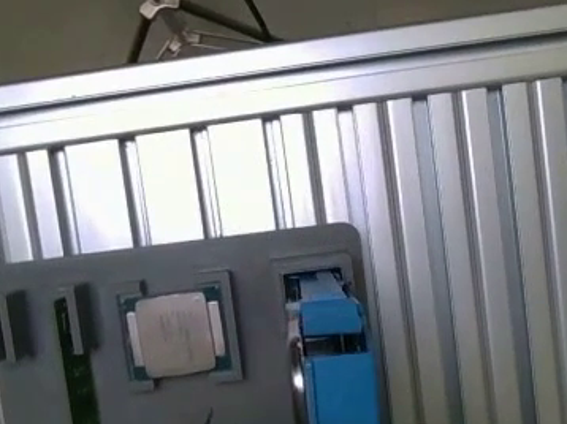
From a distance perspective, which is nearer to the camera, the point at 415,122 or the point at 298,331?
the point at 298,331

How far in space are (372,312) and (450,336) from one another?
0.145 ft

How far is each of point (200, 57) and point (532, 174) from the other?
190 millimetres

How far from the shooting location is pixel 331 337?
195 millimetres

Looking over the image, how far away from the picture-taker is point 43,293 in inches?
12.91

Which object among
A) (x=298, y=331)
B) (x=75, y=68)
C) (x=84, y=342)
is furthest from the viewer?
(x=75, y=68)

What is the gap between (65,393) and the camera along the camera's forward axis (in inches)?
12.07

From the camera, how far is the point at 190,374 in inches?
12.97

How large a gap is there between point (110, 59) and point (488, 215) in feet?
3.165

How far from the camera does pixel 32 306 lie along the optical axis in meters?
0.327

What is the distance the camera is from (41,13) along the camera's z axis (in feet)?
3.839

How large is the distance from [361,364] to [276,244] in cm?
15.1

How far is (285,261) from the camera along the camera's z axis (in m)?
0.331

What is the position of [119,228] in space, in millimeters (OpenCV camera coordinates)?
(-89, 9, 339)

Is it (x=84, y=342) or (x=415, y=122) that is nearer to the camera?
(x=84, y=342)

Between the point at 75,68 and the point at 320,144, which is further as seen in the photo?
the point at 75,68

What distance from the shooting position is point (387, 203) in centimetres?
34.2

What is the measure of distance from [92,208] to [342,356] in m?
0.200

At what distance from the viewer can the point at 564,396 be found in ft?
1.116

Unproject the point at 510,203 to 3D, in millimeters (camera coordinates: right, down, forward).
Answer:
(123, -4, 345)

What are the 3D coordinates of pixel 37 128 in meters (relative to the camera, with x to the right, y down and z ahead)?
(-0.134, -0.045, 0.341)

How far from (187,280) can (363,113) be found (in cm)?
13.0

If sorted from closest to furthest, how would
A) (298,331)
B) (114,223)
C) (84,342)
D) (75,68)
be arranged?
(298,331) < (84,342) < (114,223) < (75,68)
